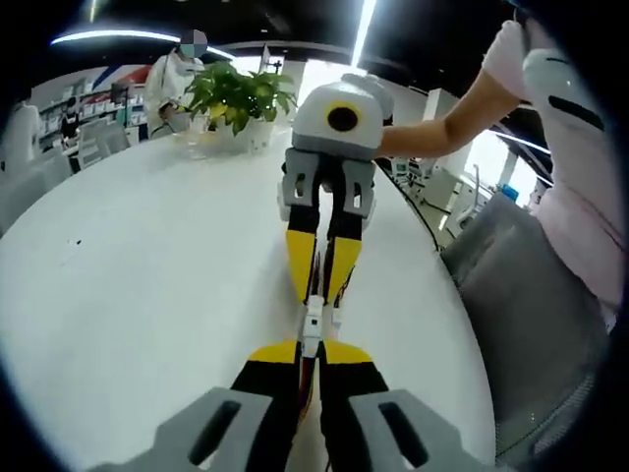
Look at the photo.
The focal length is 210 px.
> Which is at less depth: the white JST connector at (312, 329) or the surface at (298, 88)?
the white JST connector at (312, 329)
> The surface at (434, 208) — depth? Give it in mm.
3422 millimetres
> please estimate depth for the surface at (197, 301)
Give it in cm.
17.0 centimetres
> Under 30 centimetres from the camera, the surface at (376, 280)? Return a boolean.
true
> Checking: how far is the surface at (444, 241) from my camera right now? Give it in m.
2.443 metres
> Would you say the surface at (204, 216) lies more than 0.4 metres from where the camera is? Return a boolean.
false
